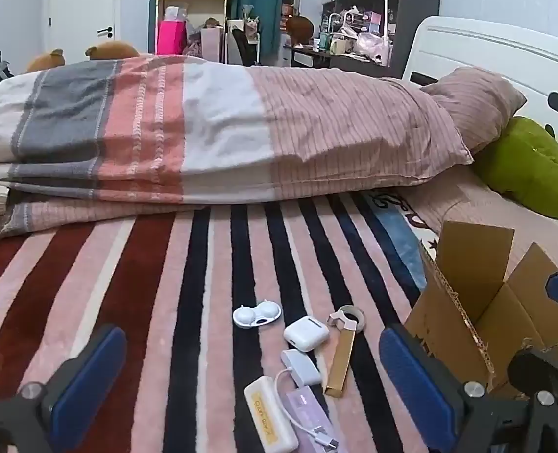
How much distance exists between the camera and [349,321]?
0.363 m

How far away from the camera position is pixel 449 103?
1.840 feet

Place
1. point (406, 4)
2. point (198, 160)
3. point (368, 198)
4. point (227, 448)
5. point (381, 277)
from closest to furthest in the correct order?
1. point (227, 448)
2. point (381, 277)
3. point (198, 160)
4. point (368, 198)
5. point (406, 4)

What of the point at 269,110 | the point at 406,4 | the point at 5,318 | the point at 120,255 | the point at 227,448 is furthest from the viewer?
the point at 406,4

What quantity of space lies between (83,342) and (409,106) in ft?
2.319

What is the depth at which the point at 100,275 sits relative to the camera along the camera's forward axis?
379 mm

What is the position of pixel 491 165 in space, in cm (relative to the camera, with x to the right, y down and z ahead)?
(54.6, -16.0, 61.6)

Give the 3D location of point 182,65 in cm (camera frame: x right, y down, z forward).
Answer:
(-21.5, -37.6, 60.1)

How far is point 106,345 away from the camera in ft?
0.284

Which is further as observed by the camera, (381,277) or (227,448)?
(381,277)

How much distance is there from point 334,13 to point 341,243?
2.323 meters

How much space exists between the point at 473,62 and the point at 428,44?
33.4 cm

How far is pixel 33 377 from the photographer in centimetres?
22.4

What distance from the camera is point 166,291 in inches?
14.98

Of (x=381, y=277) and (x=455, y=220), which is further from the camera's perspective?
(x=455, y=220)

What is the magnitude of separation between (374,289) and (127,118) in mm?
530

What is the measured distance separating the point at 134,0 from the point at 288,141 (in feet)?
9.331

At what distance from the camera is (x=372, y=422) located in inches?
10.29

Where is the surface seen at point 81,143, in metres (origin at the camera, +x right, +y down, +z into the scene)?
(-0.351, -0.155, 0.441)

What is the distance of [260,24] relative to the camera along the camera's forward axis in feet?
7.438

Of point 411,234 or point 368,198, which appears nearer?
point 411,234

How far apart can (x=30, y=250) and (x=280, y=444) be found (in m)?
0.487

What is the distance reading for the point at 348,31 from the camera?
56.08 inches
